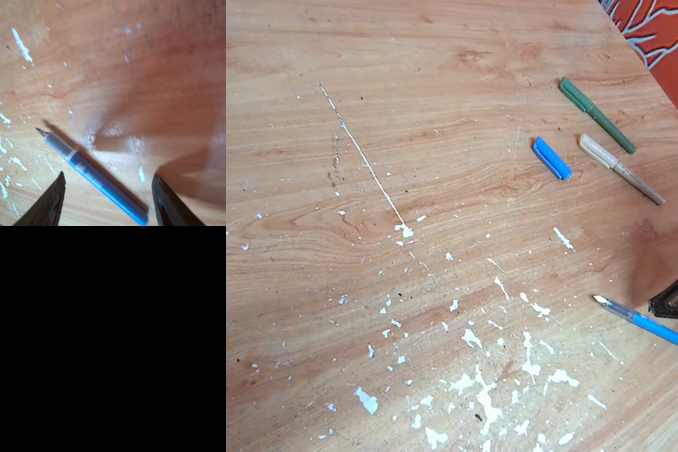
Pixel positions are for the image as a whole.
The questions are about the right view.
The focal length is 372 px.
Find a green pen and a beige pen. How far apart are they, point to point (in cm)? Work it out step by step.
Green pen: at (596, 114), depth ≈ 51.9 cm
Beige pen: at (621, 168), depth ≈ 48.2 cm
Difference in the image plane ≈ 8.1 cm
Depth difference = 51.9 - 48.2 = 3.7 cm
Distance = √(difference in the image plane² + depth difference²) = √(8.1² + 3.7²) = 8.9 cm
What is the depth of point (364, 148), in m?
0.36
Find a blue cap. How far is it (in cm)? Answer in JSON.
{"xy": [552, 159], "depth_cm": 43.8}
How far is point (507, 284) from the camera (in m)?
0.35
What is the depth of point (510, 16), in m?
0.56
